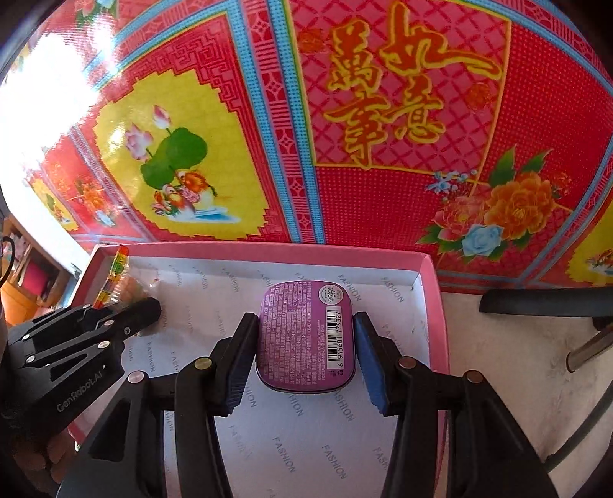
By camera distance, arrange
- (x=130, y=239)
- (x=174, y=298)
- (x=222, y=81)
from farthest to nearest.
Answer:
1. (x=130, y=239)
2. (x=174, y=298)
3. (x=222, y=81)

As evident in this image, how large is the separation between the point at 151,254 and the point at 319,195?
0.467ft

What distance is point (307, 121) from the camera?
70mm

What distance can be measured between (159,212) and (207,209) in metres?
0.046

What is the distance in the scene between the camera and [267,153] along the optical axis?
0.085 metres

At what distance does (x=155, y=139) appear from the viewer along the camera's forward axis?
84mm

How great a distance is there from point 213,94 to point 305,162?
1.75 inches

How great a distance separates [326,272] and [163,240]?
13.5 centimetres

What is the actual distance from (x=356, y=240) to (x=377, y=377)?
6.7 cm

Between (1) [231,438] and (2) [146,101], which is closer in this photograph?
(2) [146,101]

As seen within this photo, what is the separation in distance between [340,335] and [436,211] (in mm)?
70

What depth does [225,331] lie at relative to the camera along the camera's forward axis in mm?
134

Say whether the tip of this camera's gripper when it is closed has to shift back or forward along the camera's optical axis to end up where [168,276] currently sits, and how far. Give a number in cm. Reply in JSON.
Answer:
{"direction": "forward", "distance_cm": 3.5}

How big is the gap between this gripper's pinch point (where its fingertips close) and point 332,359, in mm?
35

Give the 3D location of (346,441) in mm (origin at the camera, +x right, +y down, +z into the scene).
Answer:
(20, 94, 91)

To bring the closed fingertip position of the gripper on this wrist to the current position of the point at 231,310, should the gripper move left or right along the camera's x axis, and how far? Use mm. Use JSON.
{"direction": "left", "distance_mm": 50}

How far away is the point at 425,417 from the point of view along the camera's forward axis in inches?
1.91

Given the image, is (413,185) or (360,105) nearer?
(360,105)

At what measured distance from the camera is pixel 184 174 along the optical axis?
0.334 feet

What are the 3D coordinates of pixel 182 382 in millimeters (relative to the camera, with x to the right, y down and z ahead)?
(-41, 42, 62)

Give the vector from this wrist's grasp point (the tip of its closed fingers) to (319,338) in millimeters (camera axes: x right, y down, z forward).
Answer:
(5, 1, -26)

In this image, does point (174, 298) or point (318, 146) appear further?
point (174, 298)

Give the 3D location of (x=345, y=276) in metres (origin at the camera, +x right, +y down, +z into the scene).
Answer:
(0.022, 0.012, 0.135)

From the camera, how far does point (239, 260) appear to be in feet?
0.471

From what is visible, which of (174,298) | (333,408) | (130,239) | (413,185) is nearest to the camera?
(413,185)

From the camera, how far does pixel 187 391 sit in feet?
0.190

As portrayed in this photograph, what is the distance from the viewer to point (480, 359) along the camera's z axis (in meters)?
0.102
